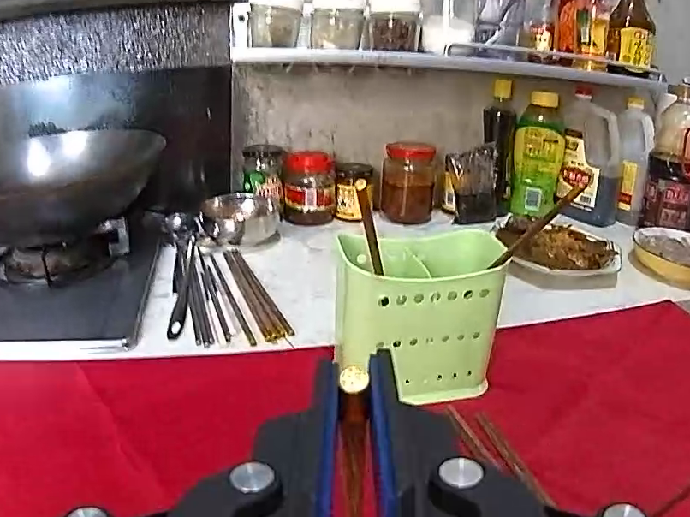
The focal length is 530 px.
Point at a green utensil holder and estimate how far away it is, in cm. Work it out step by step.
Location: (436, 302)
Edge pixels: (336, 316), (497, 316)
Span in the image = 497 − 336 = 161 px
True span ≈ 13.9 cm
Depth = focal length × true span / span in the image = 530 × 13.9 / 161 = 45.8 cm
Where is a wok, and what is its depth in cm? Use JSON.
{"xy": [41, 190], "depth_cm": 50.1}
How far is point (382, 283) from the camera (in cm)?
40.4
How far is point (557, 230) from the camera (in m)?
0.835
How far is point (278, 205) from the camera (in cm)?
83.9
